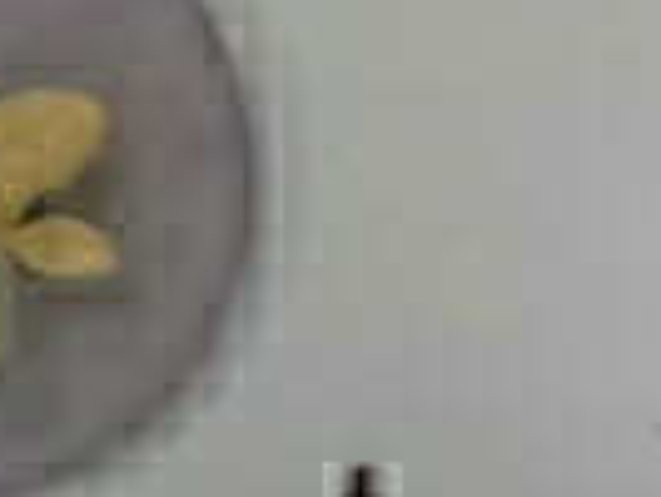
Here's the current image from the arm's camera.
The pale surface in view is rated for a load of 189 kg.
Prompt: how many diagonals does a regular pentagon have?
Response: five

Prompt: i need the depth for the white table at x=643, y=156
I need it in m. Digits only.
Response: 0.56

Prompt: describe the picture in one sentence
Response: A blurry view of a pale surface with part of a round purplish-grey plate holding yellow pieces at the left, and a small dark object cut off at the bottom edge.

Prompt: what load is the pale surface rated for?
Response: 189 kg

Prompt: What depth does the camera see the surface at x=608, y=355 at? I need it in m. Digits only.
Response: 0.55

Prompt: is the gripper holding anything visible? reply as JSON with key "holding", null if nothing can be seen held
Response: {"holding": null}

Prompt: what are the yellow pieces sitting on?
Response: a round purplish-grey plate

